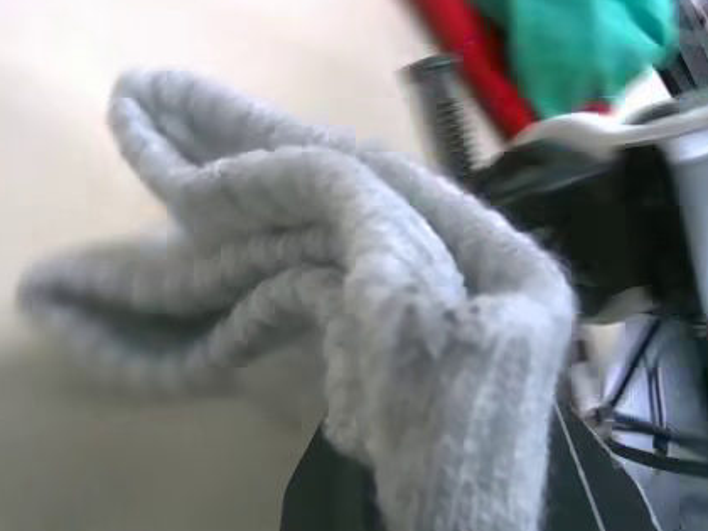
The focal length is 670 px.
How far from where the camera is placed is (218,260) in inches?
3.57

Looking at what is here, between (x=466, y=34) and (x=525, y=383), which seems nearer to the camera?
(x=525, y=383)

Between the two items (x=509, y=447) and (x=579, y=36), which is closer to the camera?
(x=509, y=447)

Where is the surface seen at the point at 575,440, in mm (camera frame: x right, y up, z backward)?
(22, -18, -65)

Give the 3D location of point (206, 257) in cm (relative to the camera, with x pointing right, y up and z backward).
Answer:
(-2.1, 0.1, -9.4)

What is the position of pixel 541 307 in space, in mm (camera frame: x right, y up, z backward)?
(18, -4, -63)

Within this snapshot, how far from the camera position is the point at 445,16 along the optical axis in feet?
1.107

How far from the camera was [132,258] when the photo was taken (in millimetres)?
108

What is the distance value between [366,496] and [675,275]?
3.60 inches

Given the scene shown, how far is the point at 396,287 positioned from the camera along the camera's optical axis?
2.39 inches

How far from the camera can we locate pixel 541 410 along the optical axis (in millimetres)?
60

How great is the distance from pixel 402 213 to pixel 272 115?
3.7 centimetres

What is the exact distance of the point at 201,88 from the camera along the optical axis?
105 millimetres

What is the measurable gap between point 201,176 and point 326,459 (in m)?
0.042

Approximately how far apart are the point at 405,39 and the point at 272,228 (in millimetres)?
268

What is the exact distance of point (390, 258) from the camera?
63mm

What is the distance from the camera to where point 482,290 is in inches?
2.61

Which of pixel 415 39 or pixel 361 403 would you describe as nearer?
pixel 361 403

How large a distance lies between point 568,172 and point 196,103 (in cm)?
7.6

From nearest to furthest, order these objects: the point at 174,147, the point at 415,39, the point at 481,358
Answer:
1. the point at 481,358
2. the point at 174,147
3. the point at 415,39

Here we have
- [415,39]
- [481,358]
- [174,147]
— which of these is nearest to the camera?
[481,358]

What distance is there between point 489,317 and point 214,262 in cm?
4.6

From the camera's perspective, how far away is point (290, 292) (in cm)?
7.8
